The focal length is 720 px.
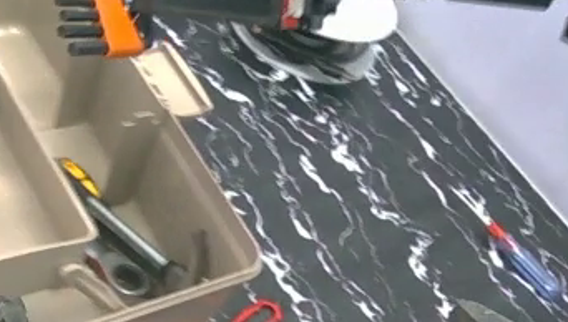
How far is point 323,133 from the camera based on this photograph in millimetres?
818

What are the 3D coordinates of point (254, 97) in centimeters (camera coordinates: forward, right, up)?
(82.0, -3.4, 7.0)

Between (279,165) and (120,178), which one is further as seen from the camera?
(279,165)

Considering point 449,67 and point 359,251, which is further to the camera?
point 449,67

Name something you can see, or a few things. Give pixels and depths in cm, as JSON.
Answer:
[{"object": "small blue screwdriver", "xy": [520, 259], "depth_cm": 77.9}]

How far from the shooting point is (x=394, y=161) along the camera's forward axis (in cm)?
83.2

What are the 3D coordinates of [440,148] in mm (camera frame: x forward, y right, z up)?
(882, 188, 13)

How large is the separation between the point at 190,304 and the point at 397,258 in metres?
0.300

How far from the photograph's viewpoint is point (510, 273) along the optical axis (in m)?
0.771

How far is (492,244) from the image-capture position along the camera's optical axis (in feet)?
2.600

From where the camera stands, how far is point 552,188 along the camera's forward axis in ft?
3.057

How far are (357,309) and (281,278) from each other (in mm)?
77

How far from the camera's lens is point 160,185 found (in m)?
0.601

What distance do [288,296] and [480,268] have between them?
0.776 feet

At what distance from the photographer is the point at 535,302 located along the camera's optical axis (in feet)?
2.466

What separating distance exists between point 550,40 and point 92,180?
593mm

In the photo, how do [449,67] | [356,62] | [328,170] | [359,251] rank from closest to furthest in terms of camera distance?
[359,251]
[328,170]
[356,62]
[449,67]

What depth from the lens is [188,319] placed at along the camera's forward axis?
0.513m
